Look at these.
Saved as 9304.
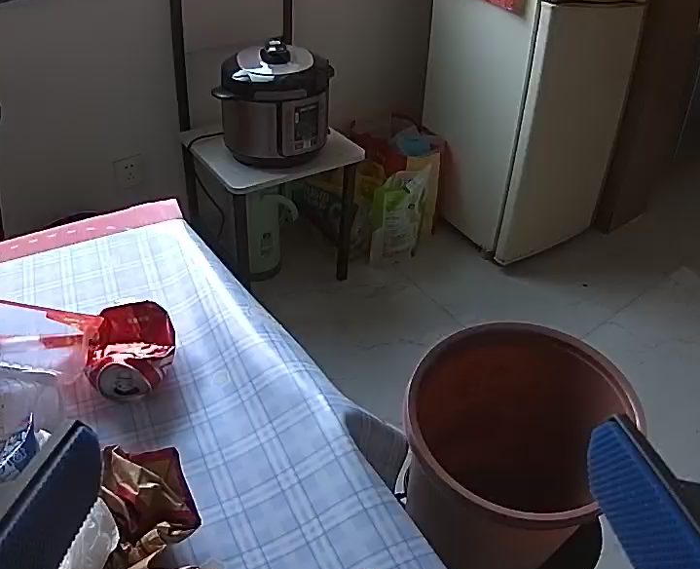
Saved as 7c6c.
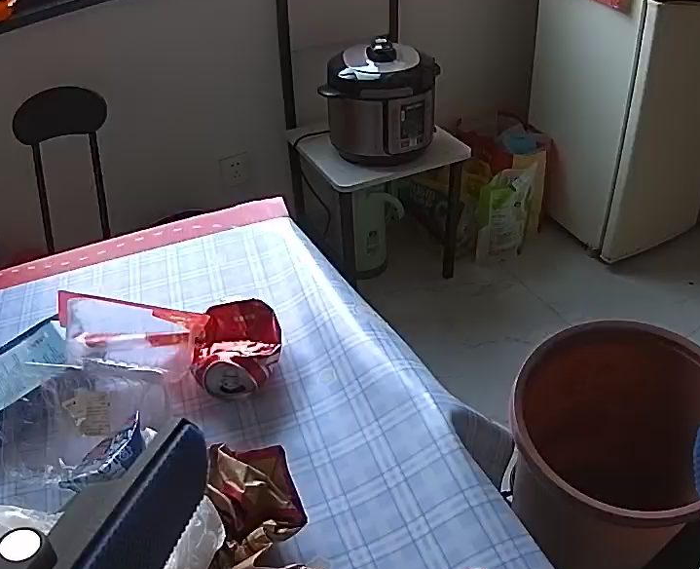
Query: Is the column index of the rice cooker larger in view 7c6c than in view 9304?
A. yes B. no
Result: A
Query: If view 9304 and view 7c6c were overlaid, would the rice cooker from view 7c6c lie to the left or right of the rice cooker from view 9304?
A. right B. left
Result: A
